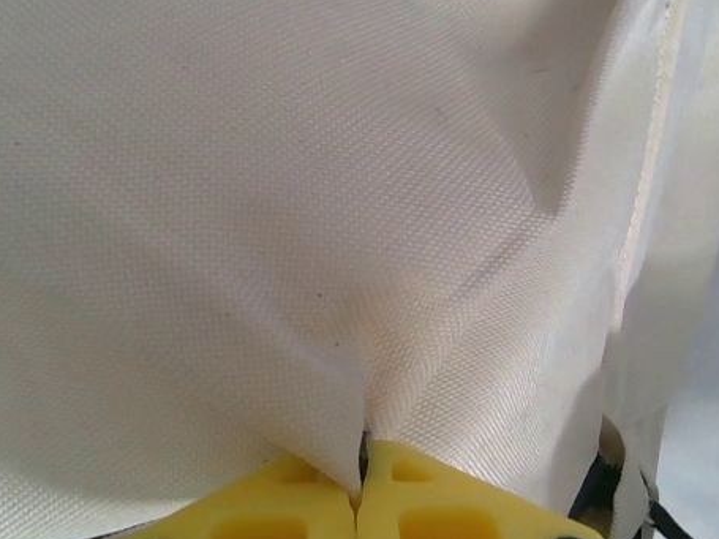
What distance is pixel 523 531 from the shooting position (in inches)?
2.62

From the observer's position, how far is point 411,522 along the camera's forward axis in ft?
0.236

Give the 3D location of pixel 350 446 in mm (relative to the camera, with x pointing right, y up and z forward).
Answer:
(-1, -24, 84)

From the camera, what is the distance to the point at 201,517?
7.0 cm

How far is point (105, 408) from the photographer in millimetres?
102

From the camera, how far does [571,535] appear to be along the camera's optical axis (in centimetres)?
6.6

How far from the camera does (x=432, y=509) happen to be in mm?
73

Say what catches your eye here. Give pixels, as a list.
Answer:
- cream canvas (240, 150)

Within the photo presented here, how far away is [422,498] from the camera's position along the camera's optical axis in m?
0.074

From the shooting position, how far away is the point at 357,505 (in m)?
0.073
